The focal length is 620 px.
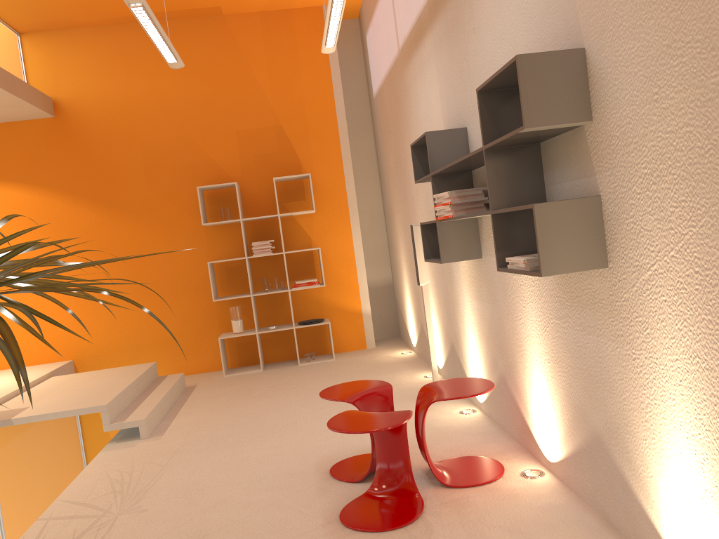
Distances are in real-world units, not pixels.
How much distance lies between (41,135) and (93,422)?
3134 millimetres

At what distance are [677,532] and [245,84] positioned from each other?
6.03 metres

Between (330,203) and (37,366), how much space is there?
3569mm

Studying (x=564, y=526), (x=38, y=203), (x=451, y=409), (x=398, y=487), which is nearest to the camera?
(x=564, y=526)

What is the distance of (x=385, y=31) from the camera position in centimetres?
582

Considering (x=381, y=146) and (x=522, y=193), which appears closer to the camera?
(x=522, y=193)

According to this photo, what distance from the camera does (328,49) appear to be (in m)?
5.05

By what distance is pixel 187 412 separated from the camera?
5.24 metres

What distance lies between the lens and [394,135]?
6037 millimetres

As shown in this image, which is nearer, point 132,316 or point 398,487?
point 398,487

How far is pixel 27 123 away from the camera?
6.59 m

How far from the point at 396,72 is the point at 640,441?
4.17 m

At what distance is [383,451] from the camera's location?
3.08 metres

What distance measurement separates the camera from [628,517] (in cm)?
236

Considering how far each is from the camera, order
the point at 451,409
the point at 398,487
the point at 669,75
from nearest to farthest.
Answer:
the point at 669,75 < the point at 398,487 < the point at 451,409

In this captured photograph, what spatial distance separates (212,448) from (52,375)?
9.32ft

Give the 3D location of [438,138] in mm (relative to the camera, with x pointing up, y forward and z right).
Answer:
(777, 3693, 469)

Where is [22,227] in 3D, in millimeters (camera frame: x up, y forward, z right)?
(452, 6627, -3583)

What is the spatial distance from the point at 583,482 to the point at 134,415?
3.38m

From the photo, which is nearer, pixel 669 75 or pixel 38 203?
pixel 669 75

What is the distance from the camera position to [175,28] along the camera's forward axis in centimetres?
671

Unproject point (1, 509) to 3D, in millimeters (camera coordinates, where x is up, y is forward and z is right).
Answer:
(-1886, 4897, -2819)

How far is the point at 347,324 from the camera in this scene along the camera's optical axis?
7037mm
